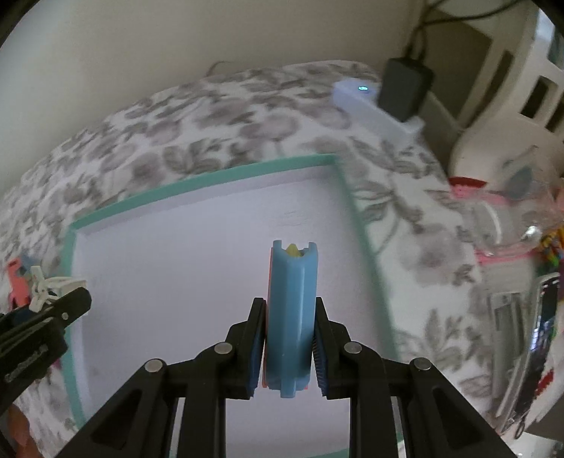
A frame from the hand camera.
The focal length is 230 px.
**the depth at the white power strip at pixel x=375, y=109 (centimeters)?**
22.0 centimeters.

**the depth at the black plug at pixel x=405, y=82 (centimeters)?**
16.9 centimeters.

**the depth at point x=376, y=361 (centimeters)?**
6.4 centimeters.

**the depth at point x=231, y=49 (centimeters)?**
31.2 centimeters.

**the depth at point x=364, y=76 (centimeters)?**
30.0 centimeters.

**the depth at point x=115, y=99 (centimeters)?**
32.9 centimeters.

